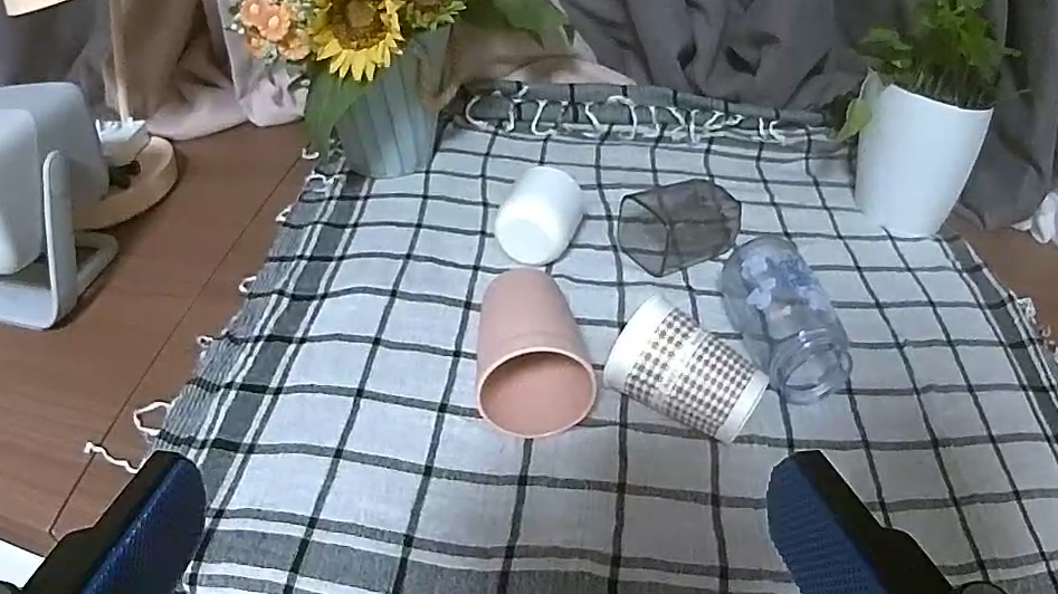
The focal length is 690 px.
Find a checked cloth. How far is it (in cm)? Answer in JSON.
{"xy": [607, 532], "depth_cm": 36.9}
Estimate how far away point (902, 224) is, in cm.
61.3
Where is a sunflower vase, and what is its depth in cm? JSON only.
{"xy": [389, 130], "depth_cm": 67.8}
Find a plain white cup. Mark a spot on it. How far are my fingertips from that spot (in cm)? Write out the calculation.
Where the fingertips would meet: at (484, 440), depth ≈ 13.1 cm
Plain white cup: at (540, 213), depth ≈ 55.6 cm
Ahead = object depth - fingertip depth = 55.6 - 13.1 = 42.5 cm
Right of the fingertips ≈ 4.4 cm
Down from the fingertips ≈ -7.4 cm
Straight-line distance = sqrt(ahead^2 + right^2 + down^2) = sqrt(42.5^2 + 4.4^2 + (-7.4)^2) = 43.4 cm
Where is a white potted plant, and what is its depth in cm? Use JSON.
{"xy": [925, 163], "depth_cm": 56.1}
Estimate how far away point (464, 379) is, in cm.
47.3
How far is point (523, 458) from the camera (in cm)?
41.5
